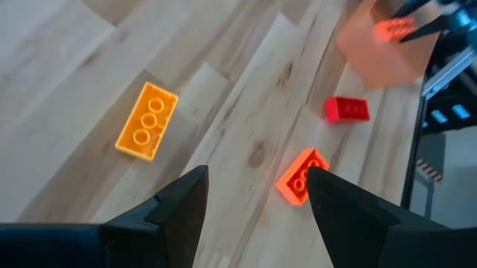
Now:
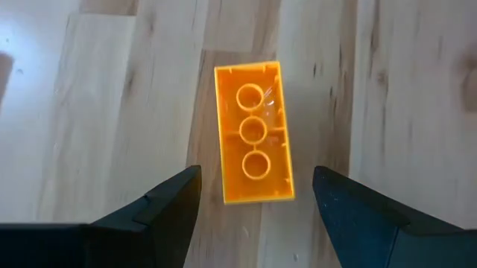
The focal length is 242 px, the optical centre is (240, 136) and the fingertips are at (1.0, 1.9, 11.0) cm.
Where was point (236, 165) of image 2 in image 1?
[131, 132]
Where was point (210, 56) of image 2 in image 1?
[147, 74]
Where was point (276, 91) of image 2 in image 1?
[170, 109]
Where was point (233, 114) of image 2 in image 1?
[143, 108]
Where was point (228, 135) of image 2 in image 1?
[134, 117]
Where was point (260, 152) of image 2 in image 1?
[146, 132]
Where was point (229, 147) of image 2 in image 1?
[132, 122]
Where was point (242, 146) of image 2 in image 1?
[139, 125]
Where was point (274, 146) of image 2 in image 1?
[155, 133]
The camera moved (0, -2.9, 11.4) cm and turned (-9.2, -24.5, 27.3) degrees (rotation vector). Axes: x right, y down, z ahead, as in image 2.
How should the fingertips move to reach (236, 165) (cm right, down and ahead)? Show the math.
Same point in image 1: (131, 132)
Lens distortion: small
With the camera's turn undone = (131, 132) rotated by (9.2, 24.5, -27.3) degrees = (238, 119)
Disparity in y = 119 − 165 = -46 px
Pixels from centre = 119 − 136 = -17 px
Depth = (focal length × move down − pixels from centre × move ahead) / disparity = (242 × (-2.9) − (-17) × 11.4) / (-46) = (-701.8 − (-193.8)) / (-46) = -508 / (-46) = 11.0 cm
Right of the camera = (x − centre x) × depth / focal length = (236 − 240) × 11.0 / 242 = -0.2 cm
Down from the camera = (y − centre y) × depth / focal length = (165 − 136) × 11.0 / 242 = 1.3 cm
From the fingertips = (right, down, depth) − fingertips = (-0.2, 1.3, 11.0) − (1.0, 1.9, 11.0) = (-1.2, -0.6, 0.0) cm
Between the fingers? yes
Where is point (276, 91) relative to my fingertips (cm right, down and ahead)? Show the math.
Same point in image 1: (170, 109)
Lens distortion: small, but the shift is too small to rely on once the turn is undone
Depth ≈ 11.3 cm
Right of the camera = (x − centre x) × depth / focal length = (276 − 240) × 11.3 / 242 = 1.7 cm
Down from the camera = (y − centre y) × depth / focal length = (91 − 136) × 11.3 / 242 = -2.1 cm
From the fingertips = (right, down, depth) − fingertips = (1.7, -2.1, 11.3) − (1.0, 1.9, 11.0) = (0.7, -4.0, 0.3) cm
Between the fingers? no
